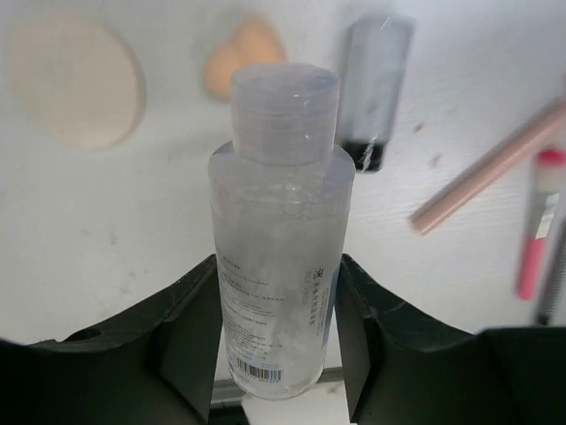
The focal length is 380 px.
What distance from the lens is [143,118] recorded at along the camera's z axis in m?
0.271

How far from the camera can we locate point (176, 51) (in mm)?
253

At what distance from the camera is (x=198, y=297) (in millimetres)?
99

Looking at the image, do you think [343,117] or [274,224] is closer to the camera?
[274,224]

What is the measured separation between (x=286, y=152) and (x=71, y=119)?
0.230 meters

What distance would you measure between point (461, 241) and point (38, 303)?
368mm

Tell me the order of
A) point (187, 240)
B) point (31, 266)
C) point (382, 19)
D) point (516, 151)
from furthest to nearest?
1. point (31, 266)
2. point (187, 240)
3. point (516, 151)
4. point (382, 19)

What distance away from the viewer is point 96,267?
12.72 inches

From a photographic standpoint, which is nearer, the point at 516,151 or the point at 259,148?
the point at 259,148

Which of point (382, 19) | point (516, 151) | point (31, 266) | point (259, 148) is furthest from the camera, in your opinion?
point (31, 266)

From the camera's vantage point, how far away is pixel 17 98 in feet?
0.894

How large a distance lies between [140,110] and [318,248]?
0.208 meters

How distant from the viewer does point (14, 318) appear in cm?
35.0

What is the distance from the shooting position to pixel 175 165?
0.283 metres

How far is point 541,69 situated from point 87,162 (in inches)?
12.73

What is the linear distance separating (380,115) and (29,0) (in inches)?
9.46

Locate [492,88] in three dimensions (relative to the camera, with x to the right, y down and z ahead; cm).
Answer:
(14.0, -8.2, 24.8)

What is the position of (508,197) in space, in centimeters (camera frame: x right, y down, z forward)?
(16.8, -1.1, 27.5)

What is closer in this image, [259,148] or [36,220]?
[259,148]

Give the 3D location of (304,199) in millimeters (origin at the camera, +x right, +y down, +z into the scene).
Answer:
(6, -3, 98)

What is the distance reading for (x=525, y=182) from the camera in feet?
0.886

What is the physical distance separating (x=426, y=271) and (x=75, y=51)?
0.299 meters

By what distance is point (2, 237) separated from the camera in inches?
12.51
